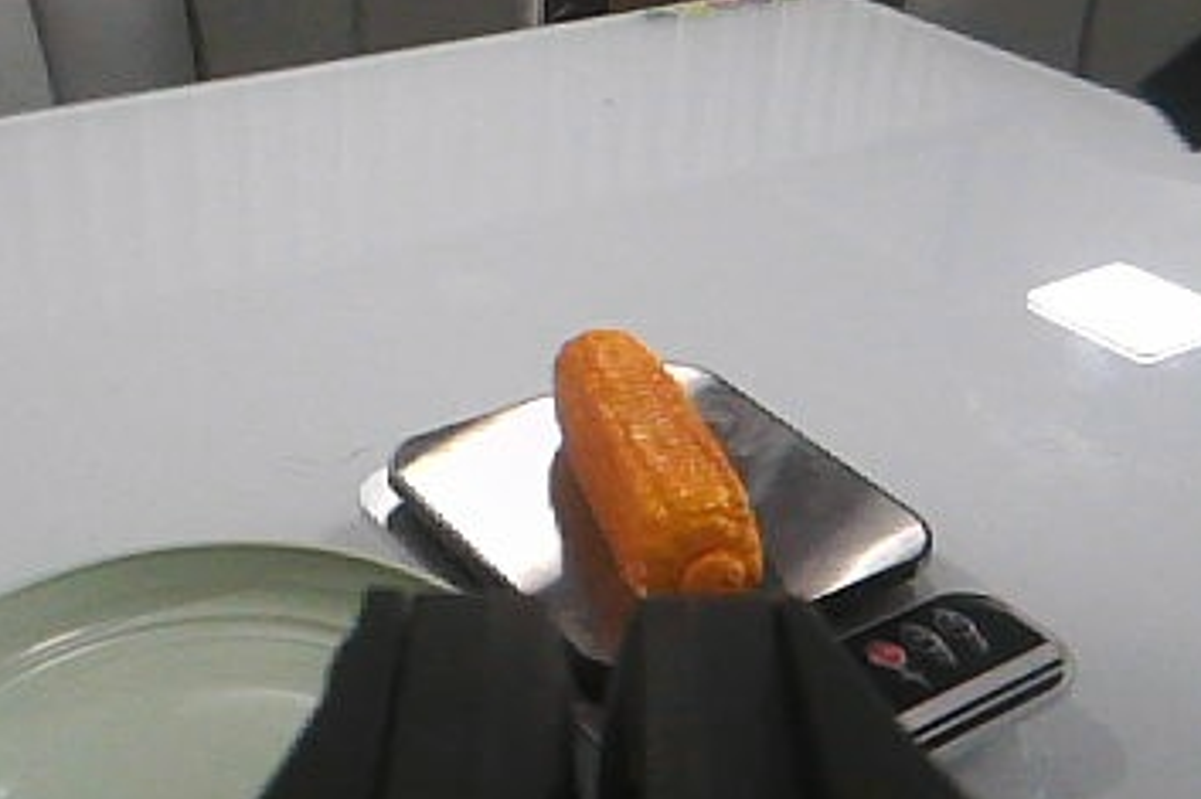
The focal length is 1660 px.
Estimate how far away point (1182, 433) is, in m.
0.679
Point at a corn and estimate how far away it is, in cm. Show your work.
Pixel: (648, 464)
Endpoints: (585, 501), (712, 437)
Size in pixels = sqrt((712 - 585)^2 + (501 - 437)^2) = 142 px
True size ≈ 4.4 cm
Depth = focal length * true size / size in pixels = 1660 * 4.4 / 142 = 51.4 cm
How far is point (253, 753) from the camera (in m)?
0.474
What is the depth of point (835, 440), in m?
0.661
